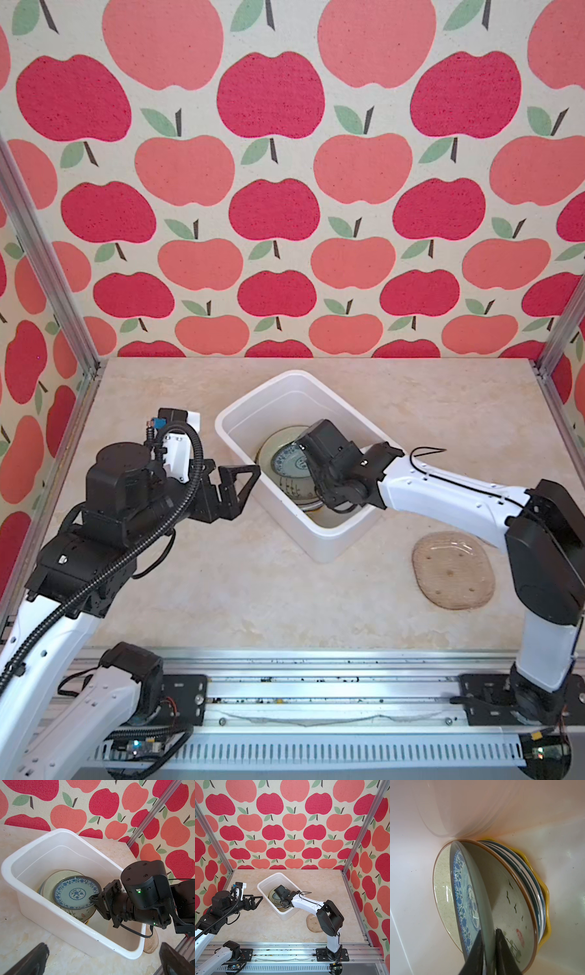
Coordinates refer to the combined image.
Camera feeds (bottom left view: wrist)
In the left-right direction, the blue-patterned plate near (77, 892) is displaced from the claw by 0.078 m left.
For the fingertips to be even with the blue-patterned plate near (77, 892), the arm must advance 0.253 m.
